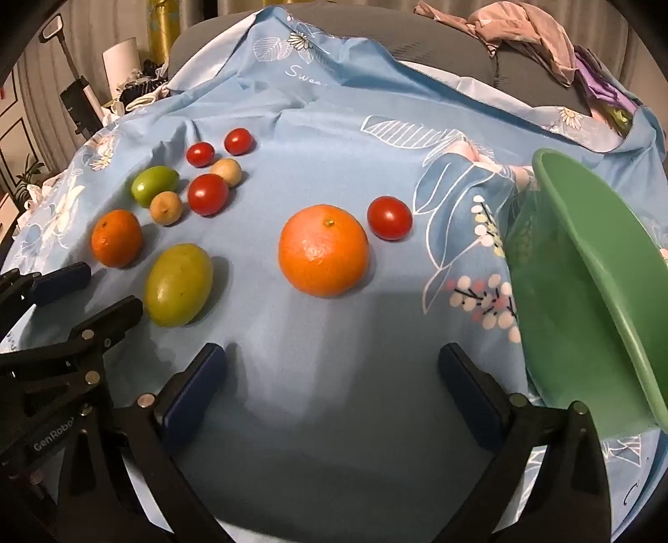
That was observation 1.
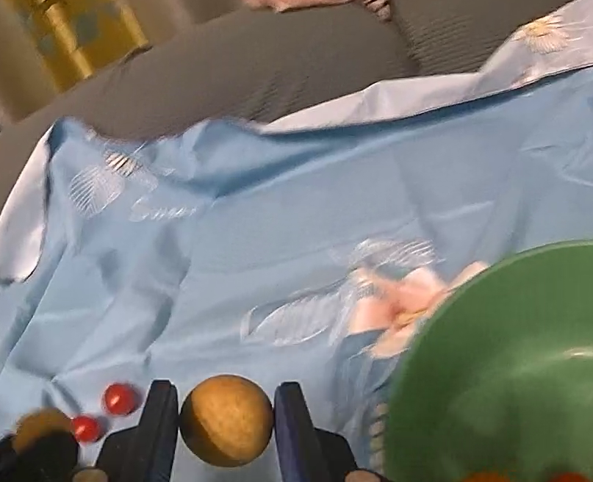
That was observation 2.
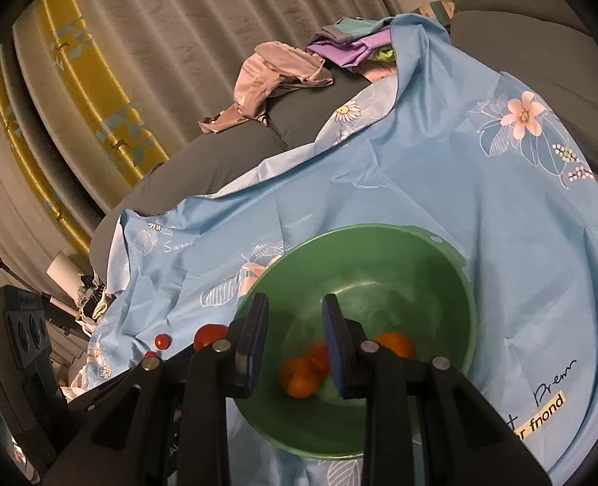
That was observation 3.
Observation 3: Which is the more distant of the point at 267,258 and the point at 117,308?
The point at 117,308 is the more distant one.
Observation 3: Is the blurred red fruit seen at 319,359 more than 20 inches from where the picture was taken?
nope
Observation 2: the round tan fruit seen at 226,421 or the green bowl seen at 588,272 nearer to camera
The round tan fruit is nearer the lens.
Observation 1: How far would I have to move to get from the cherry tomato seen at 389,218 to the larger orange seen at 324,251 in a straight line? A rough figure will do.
Somewhere around 2 inches.
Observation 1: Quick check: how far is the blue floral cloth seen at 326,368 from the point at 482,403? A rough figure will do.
Estimated: 3 inches.
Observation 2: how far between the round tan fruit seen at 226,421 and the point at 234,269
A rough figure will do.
I'd say 13 inches.
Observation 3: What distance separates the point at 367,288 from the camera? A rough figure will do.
That's 10 inches.
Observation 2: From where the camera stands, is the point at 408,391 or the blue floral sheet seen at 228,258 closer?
I'd say the point at 408,391.
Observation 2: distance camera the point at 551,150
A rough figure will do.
Close to 15 inches.
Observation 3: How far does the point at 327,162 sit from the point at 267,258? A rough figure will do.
About 11 inches.
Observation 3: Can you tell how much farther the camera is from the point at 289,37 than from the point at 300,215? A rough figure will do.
About 12 inches.
